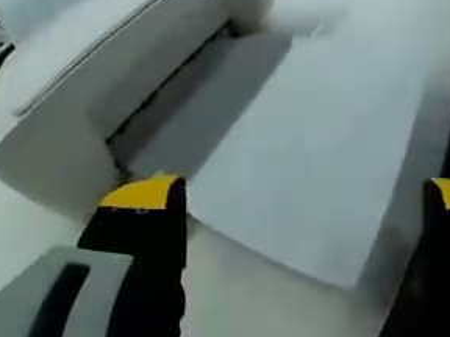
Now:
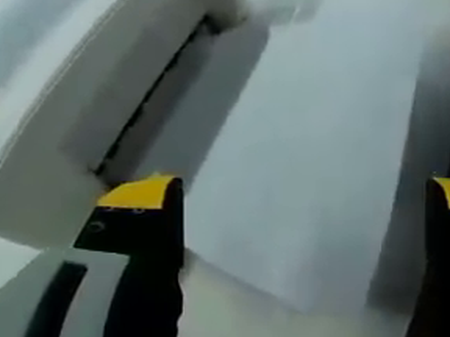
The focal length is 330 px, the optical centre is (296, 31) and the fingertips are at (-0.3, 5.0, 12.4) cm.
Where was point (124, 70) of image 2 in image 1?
[143, 62]
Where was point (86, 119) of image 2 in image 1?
[99, 102]
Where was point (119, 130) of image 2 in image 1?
[132, 110]
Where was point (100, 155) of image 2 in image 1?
[112, 129]
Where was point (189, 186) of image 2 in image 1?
[195, 175]
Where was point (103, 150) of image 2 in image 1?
[115, 125]
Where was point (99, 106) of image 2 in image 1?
[113, 93]
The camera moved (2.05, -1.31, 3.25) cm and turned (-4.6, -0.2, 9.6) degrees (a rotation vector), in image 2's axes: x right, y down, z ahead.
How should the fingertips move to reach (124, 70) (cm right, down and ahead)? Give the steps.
Same point in image 1: (143, 62)
Lens distortion: too large to triangulate
Estimated depth ≈ 29.5 cm
Right of the camera ≈ -17.2 cm
Down from the camera ≈ 3.9 cm
From the fingertips = (right, down, depth) - fingertips = (-17.2, 3.9, 29.5) - (-0.3, 5.0, 12.4) = (-16.9, -1.1, 17.1) cm
Would the fingertips close on that exact spot? no
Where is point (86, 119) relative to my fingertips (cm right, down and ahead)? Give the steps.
Same point in image 1: (99, 102)
Lens distortion: too large to triangulate
Estimated depth ≈ 25.1 cm
Right of the camera ≈ -19.4 cm
Down from the camera ≈ 8.1 cm
From the fingertips = (right, down, depth) - fingertips = (-19.4, 8.1, 25.1) - (-0.3, 5.0, 12.4) = (-19.1, 3.1, 12.7) cm
Would the fingertips close on that exact spot? no
